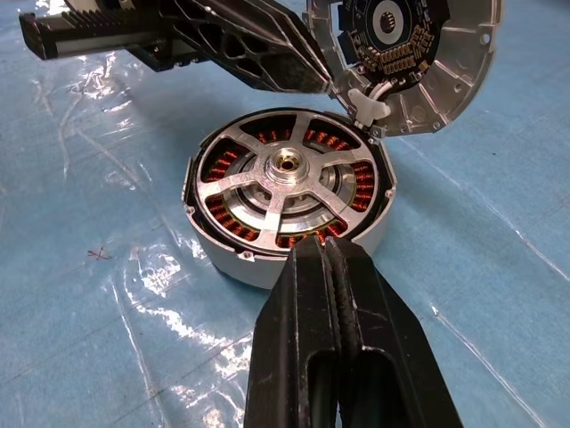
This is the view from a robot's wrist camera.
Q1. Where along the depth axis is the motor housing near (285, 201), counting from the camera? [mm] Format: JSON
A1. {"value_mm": 145}

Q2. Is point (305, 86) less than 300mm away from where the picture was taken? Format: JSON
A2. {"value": true}

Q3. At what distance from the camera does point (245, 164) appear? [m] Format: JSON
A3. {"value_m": 0.161}

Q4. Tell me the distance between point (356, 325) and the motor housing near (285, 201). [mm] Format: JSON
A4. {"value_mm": 87}

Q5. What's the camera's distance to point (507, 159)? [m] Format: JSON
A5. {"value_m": 0.213}

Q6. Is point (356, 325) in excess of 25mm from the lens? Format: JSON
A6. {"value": true}

